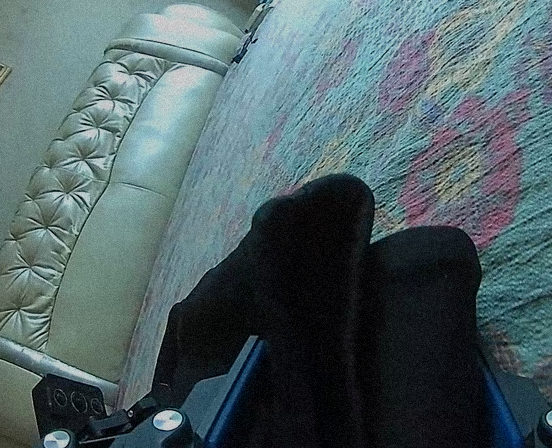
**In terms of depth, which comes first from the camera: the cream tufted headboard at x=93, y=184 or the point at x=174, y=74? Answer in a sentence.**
The closer one is the cream tufted headboard at x=93, y=184.

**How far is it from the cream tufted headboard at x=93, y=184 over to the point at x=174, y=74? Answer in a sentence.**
The distance is about 55.3 centimeters.

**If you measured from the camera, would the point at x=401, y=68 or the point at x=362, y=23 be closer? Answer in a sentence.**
It's the point at x=401, y=68.

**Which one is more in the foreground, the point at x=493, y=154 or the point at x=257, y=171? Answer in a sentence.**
It's the point at x=493, y=154.

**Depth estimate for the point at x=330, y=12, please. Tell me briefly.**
About 50.1 centimeters from the camera.

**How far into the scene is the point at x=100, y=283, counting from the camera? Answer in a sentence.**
It's about 118.3 centimeters away.

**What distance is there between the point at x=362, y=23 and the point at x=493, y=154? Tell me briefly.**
Around 27.5 centimeters, point to point.

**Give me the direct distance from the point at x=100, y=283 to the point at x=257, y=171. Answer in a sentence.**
I'd say 93.3 centimeters.

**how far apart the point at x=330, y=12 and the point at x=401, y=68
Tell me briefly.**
Somewhere around 30.7 centimeters.

